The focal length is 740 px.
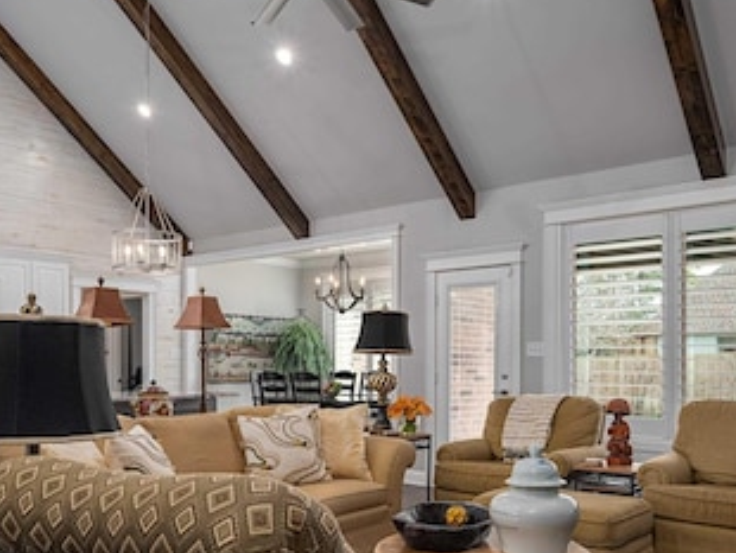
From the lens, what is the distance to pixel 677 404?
17.8 feet

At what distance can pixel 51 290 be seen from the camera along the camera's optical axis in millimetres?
8007

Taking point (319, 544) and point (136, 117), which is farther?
point (136, 117)

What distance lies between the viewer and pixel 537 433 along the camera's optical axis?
4.81 m

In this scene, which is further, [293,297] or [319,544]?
[293,297]

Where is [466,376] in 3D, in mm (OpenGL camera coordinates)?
(908, -940, -6780)

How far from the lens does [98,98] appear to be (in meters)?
8.04

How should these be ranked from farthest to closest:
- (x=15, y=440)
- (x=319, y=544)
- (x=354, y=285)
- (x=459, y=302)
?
(x=354, y=285) → (x=459, y=302) → (x=15, y=440) → (x=319, y=544)

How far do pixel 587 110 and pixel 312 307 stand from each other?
24.4 feet

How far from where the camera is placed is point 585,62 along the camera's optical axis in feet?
17.7

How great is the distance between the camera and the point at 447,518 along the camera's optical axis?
9.00 feet

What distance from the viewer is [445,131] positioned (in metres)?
6.40

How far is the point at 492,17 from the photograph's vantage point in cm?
539

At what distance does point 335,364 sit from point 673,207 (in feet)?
24.5

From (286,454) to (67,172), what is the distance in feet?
18.9

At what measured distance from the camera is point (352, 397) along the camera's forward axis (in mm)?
9335

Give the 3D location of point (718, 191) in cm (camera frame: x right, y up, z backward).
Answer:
(250, 58, -542)

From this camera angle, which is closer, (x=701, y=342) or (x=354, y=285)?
(x=701, y=342)

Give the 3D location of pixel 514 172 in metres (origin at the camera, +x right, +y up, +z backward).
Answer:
(1.25, 0.85, -6.52)

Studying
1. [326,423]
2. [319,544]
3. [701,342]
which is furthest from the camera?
[701,342]

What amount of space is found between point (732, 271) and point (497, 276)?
6.34ft

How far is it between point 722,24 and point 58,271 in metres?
6.58

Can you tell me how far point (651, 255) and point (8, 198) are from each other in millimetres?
6359
